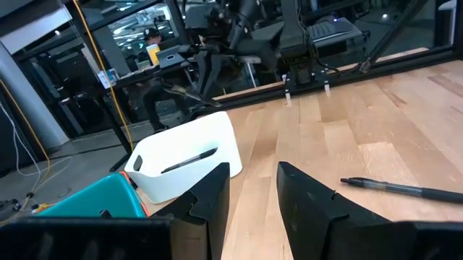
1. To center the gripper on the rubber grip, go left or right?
Right.
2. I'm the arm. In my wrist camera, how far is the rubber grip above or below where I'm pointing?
9.7 cm down.
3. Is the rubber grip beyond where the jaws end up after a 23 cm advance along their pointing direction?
No.
